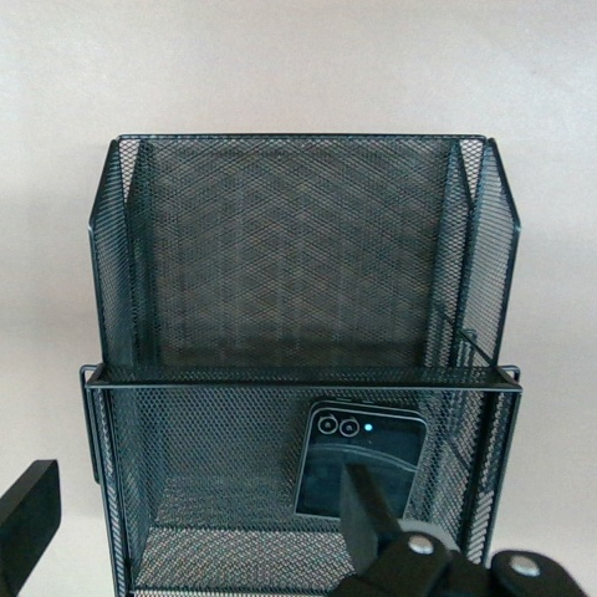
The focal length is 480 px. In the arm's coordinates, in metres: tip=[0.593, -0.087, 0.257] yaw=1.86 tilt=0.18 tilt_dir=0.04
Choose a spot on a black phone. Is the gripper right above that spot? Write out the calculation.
Black phone: at (381, 438)
Spot straight below the gripper: (234, 282)
Error right in the image ≈ 0.095 m
Error up in the image ≈ -0.063 m
Image right, in the arm's axes = (cos(yaw), sin(yaw)) = (cos(1.86), sin(1.86)) = (-0.285, 0.958)
Image up, in the arm's axes = (-sin(yaw), cos(yaw)) = (-0.958, -0.285)
Move = error right × image right + error up × image up = 0.095 × (-0.285, 0.958) + (-0.063) × (-0.958, -0.285) = (0.033, 0.109) m
Target = tip + move = (0.593, -0.087) + (0.033, 0.109) = (0.626, 0.022) m
Length of the move = √(0.033² + 0.109²) = 0.114 m
Lined up (within 0.02 m)? 0.114 ≥ 0.02, so no
